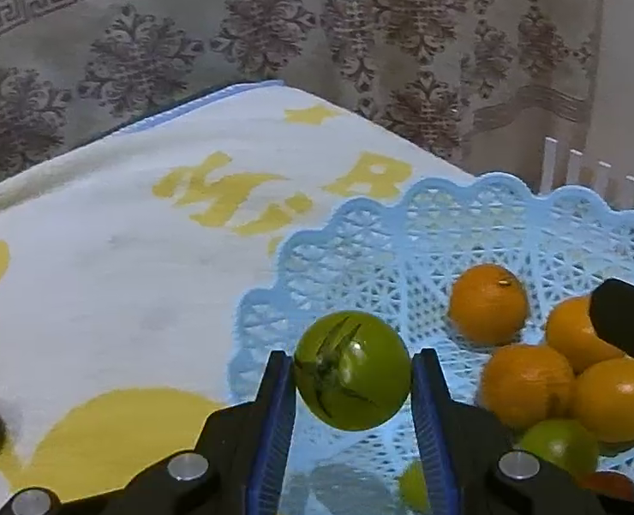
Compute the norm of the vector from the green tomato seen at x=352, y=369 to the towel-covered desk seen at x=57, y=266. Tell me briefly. Estimated: 11.8 inches.
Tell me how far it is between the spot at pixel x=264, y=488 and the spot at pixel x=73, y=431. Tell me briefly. Roughly 8.1 inches.
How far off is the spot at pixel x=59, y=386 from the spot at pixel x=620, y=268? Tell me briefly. ~12.1 inches
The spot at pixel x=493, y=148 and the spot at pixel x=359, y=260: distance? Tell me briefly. They're about 31.2 inches apart.
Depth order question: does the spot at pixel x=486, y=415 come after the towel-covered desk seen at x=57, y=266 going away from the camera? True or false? false
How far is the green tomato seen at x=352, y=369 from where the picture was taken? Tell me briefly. Its depth is about 4.5 inches.
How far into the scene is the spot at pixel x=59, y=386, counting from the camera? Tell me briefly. Close to 10.5 inches.
